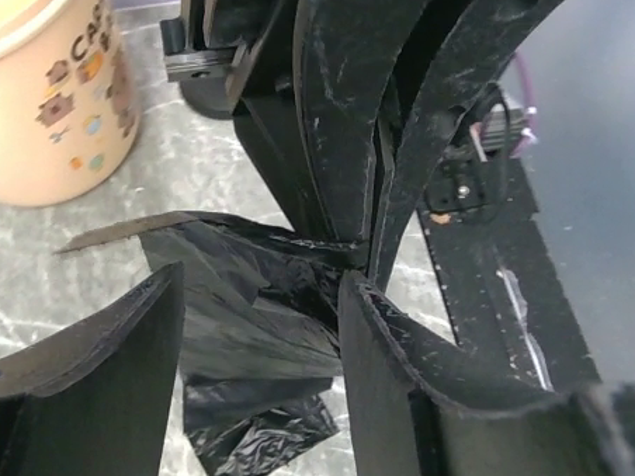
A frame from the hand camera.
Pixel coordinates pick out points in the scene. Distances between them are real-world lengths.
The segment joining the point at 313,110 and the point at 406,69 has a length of 2.2cm.
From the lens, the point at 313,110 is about 10.9cm away.
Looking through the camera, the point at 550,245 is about 56.5cm away.
